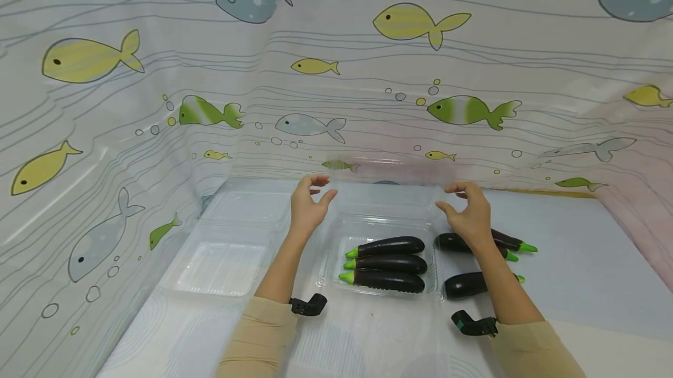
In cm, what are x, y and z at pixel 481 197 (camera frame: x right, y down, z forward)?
(24.2, 1.7, 42.6)

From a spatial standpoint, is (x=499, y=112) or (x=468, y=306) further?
(x=499, y=112)

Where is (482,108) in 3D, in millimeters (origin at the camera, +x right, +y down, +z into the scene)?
(283, -179, 493)

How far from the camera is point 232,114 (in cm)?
50.0

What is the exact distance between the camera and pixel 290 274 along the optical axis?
403mm

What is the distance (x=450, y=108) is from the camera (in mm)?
497

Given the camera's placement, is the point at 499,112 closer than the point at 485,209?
No

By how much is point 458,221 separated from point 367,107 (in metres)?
0.310

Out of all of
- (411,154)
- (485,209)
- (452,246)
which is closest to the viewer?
(485,209)

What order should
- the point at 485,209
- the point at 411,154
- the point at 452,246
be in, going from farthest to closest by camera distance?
the point at 411,154 → the point at 452,246 → the point at 485,209

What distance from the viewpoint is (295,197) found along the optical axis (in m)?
0.440

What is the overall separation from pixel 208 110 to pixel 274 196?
27.6 cm

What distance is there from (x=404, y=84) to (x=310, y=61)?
7.24 inches

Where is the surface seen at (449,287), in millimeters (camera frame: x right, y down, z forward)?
(202, 205, 462)

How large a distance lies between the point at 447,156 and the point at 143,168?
620 mm

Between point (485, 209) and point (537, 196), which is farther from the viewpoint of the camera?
point (537, 196)

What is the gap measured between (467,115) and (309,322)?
547 millimetres

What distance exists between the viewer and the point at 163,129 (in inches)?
17.86

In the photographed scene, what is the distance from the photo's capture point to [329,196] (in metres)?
0.463

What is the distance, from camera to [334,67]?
1.519 feet

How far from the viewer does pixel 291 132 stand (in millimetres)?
590

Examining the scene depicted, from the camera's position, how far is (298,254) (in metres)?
0.411

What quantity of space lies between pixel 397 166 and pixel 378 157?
2.36 inches
